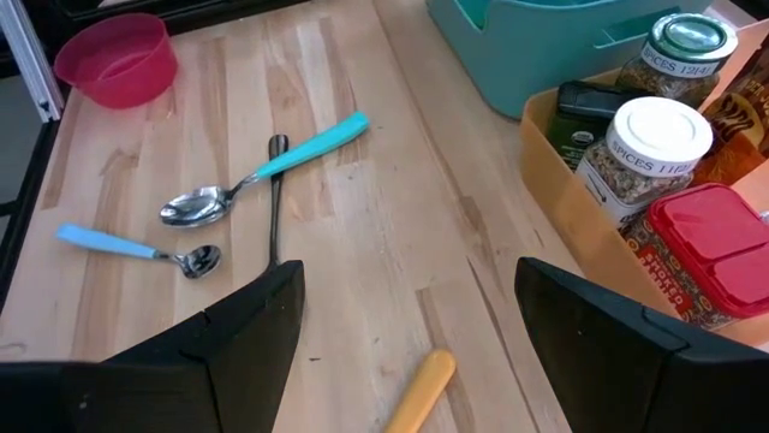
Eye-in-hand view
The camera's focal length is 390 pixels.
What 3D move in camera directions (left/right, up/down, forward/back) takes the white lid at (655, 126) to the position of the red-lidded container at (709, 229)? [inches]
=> 0.9 inches right, 2.0 inches down, 0.2 inches back.
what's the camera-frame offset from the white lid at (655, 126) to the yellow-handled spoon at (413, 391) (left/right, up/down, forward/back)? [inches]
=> 4.7 inches left, 6.0 inches down, 1.7 inches forward.
